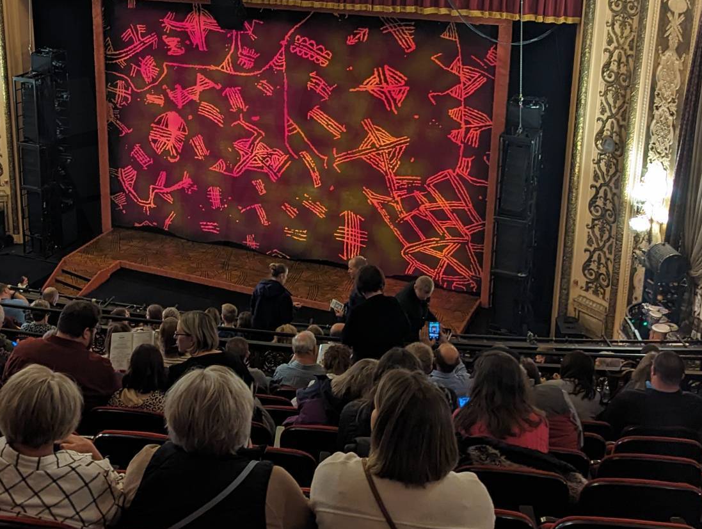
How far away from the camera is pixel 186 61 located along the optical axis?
43.8 feet

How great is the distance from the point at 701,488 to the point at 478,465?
43.0 inches

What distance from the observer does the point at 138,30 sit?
1339 centimetres

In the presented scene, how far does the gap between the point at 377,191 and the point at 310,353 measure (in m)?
7.52

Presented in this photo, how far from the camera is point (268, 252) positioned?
45.3 ft

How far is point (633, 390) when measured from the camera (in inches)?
208

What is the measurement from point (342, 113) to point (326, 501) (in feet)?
33.8

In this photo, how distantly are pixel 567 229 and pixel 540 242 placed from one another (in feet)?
1.42

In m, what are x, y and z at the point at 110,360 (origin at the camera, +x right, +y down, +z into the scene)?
(-1.32, 0.53, 5.95)

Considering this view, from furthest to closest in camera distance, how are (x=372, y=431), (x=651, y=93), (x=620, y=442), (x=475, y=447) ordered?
(x=651, y=93) → (x=620, y=442) → (x=475, y=447) → (x=372, y=431)

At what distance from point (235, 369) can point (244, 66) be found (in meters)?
8.70

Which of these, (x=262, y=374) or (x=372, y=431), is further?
(x=262, y=374)

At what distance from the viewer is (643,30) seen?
10.8 meters

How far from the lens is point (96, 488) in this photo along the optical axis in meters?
2.92

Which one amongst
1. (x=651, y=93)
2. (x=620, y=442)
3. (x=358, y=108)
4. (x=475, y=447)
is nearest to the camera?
(x=475, y=447)

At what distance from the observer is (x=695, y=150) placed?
10179 mm

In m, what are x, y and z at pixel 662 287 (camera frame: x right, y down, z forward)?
(2.74, 0.18, 10.22)

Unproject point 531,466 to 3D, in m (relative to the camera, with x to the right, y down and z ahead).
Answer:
(0.60, 0.68, 3.94)

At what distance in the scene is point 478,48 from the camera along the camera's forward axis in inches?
474

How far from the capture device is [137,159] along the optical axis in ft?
46.4

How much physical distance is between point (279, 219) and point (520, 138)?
3.53 meters

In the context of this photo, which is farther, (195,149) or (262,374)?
(195,149)

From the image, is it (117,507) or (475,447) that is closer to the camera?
(117,507)
